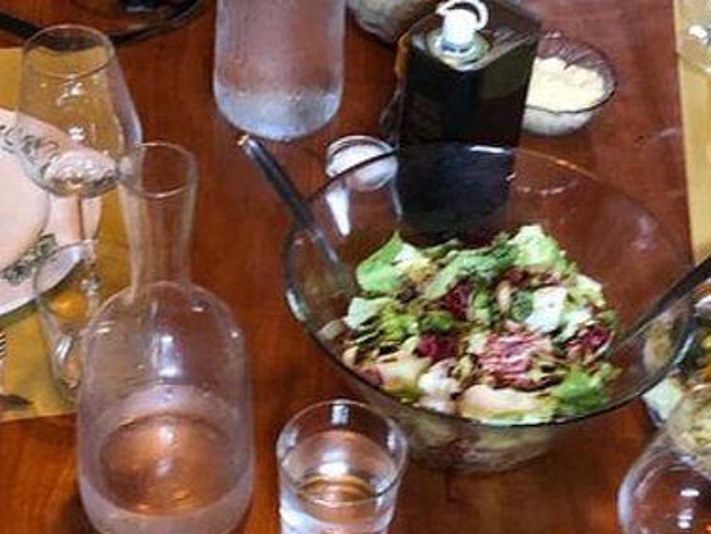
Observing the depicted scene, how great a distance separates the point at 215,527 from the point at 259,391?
0.44ft

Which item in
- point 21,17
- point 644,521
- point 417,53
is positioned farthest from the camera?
point 21,17

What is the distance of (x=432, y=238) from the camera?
3.47ft

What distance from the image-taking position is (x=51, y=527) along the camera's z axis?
887 millimetres

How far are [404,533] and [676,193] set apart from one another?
1.40 ft

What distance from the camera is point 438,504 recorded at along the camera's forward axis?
914mm

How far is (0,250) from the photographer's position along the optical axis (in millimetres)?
1066

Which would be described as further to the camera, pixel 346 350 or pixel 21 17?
pixel 21 17

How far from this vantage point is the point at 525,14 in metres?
1.07

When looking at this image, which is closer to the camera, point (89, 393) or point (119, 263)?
point (89, 393)

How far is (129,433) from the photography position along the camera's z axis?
91 centimetres

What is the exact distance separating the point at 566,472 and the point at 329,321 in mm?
195

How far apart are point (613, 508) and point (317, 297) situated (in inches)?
9.9

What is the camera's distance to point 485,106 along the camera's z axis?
1062 mm

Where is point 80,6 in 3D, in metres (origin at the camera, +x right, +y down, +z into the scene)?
(-0.26, -0.25, 1.32)

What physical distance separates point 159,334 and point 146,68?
395 mm

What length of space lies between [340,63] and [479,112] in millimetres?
177

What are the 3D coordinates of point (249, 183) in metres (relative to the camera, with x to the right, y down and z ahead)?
(-0.09, -0.07, 1.14)

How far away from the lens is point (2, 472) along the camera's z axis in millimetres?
918

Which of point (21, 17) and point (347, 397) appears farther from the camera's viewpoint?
point (21, 17)

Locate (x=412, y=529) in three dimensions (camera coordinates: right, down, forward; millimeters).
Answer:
(37, 171, 898)

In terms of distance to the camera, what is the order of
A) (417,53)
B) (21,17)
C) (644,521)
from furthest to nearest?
1. (21,17)
2. (417,53)
3. (644,521)

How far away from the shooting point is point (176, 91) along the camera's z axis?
123 cm
